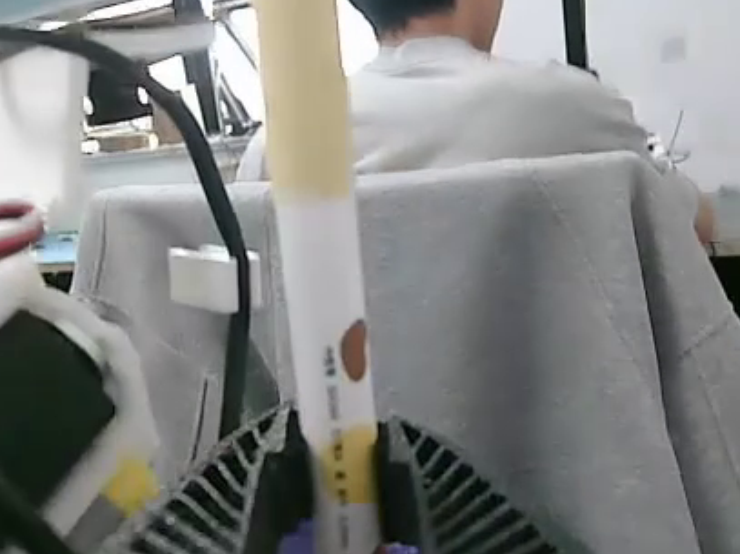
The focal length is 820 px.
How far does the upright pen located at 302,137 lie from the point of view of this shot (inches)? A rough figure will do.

The z-distance from the camera to the upright pen located at 302,137 is 4 in.

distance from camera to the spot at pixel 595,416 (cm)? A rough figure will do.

The distance between the lens and the spot at pixel 595,416 is 52 cm.

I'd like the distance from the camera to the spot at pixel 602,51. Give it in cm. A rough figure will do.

The spot at pixel 602,51 is at a depth of 179 cm.

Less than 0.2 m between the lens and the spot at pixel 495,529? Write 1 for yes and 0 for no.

1

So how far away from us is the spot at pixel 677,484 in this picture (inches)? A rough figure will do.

From the lens, the spot at pixel 677,484 is about 20 in away.

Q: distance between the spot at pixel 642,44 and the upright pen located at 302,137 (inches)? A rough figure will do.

The distance of the spot at pixel 642,44 from the upright pen located at 302,137 is about 71 in.

